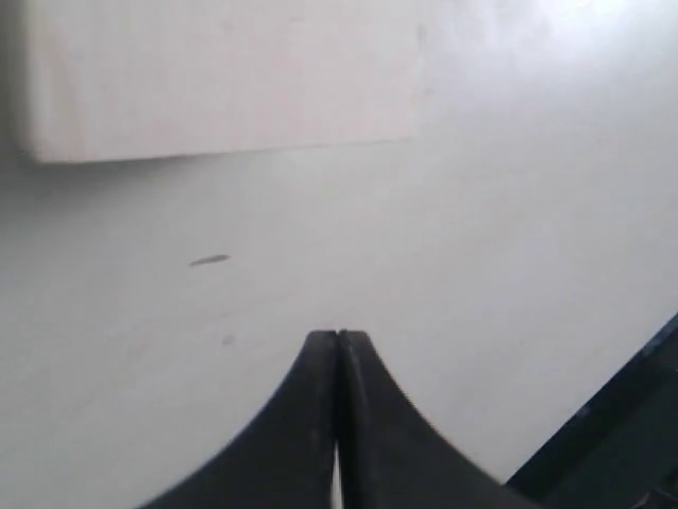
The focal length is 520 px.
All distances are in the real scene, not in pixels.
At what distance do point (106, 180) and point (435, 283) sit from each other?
0.158 m

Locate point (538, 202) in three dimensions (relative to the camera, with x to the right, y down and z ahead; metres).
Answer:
(0.111, -0.016, 0.289)

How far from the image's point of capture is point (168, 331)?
18.5cm

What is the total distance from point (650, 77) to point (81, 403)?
1.158ft

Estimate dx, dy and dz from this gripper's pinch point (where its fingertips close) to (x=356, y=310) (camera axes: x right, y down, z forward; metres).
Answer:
(0.007, 0.003, 0.112)

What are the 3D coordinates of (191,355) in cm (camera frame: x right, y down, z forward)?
(-5.3, 4.6, 19.2)

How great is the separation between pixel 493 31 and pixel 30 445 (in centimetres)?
24.7

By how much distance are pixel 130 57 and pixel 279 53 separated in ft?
0.090

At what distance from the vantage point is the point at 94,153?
3.33 inches

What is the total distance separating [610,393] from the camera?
0.373 meters

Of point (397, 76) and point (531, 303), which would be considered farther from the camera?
point (531, 303)

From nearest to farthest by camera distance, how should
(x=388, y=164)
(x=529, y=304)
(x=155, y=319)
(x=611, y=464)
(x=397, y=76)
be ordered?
1. (x=397, y=76)
2. (x=155, y=319)
3. (x=388, y=164)
4. (x=529, y=304)
5. (x=611, y=464)

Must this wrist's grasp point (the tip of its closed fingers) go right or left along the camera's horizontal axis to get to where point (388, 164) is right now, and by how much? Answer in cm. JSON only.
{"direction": "right", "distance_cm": 2.1}

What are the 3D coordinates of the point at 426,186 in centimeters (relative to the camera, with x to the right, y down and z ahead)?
(4.1, -2.1, 24.1)

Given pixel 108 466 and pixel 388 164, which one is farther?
pixel 388 164

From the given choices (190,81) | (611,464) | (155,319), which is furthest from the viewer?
(611,464)

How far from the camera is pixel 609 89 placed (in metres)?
0.305

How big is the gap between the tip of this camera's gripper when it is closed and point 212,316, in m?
0.088

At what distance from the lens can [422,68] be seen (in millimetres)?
226

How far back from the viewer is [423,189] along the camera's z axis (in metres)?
0.240

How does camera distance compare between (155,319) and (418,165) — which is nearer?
(155,319)

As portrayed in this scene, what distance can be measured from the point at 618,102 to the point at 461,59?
13.4cm

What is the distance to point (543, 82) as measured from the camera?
0.272 metres

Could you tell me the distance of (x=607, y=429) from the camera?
374mm

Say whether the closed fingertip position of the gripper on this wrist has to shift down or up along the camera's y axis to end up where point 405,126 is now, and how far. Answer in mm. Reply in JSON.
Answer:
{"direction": "up", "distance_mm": 56}

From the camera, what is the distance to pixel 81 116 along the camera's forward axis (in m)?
0.083

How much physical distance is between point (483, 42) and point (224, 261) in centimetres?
15.6
